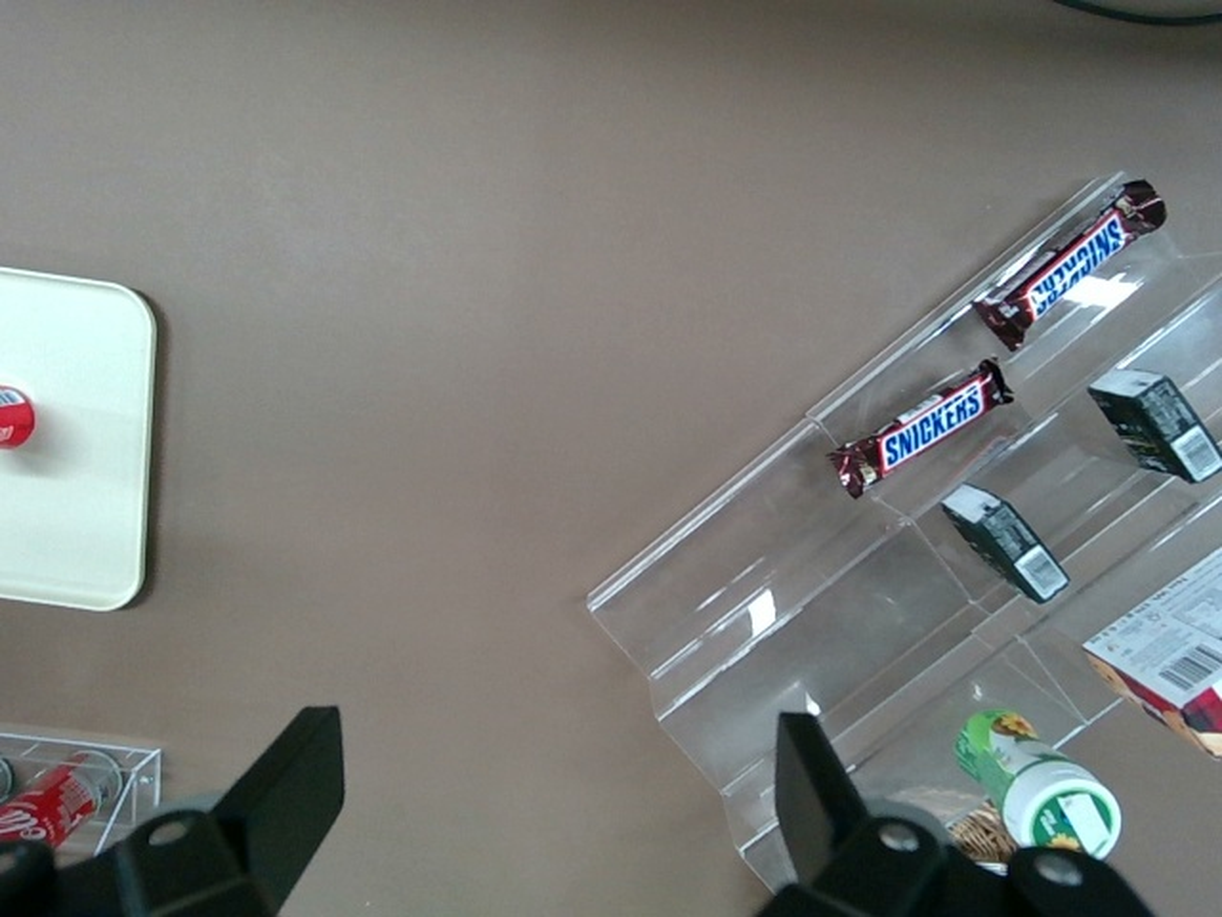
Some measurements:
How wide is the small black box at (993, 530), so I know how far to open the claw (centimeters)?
3.6cm, roughly.

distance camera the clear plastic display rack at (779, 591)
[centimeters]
Close to 59.8cm.

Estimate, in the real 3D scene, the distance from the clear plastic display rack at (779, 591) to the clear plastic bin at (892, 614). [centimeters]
It comes to 9.8cm.

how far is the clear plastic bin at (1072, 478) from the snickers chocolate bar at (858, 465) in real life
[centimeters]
Close to 19.9cm.

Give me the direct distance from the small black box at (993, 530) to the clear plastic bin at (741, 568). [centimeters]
Straight line: 19.7cm.

